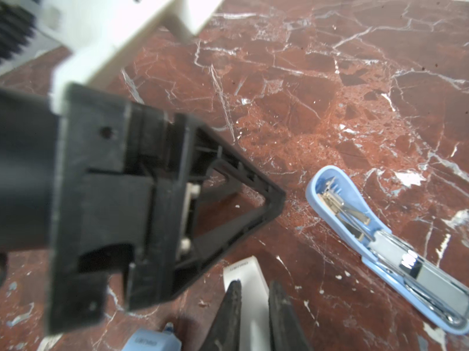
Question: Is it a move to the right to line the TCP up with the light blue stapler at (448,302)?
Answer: yes

